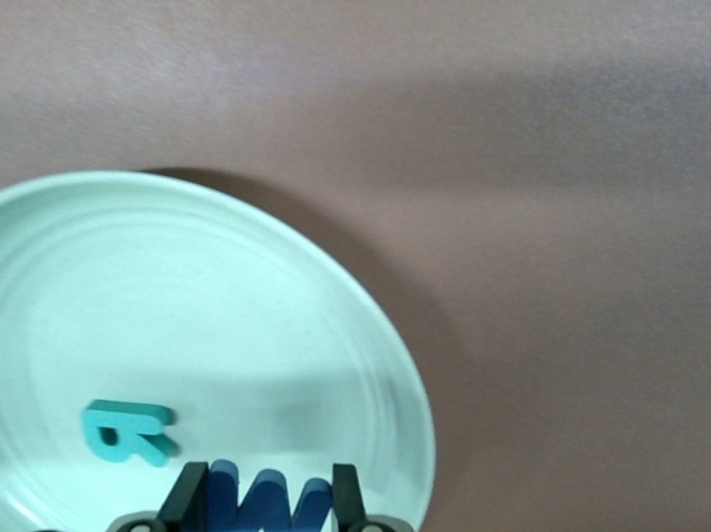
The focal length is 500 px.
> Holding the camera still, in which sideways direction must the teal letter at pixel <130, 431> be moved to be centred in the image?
Right.
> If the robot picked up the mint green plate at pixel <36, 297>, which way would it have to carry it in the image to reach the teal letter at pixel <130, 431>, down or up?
Down.
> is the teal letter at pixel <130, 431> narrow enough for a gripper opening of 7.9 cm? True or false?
True.
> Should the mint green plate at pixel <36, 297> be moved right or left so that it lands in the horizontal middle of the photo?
Right.
